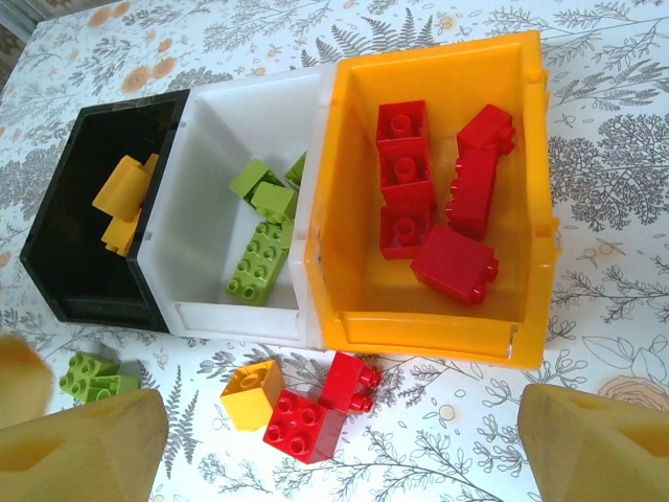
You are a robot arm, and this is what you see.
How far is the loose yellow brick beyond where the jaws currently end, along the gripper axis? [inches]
5in.
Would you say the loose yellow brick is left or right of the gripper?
Left.
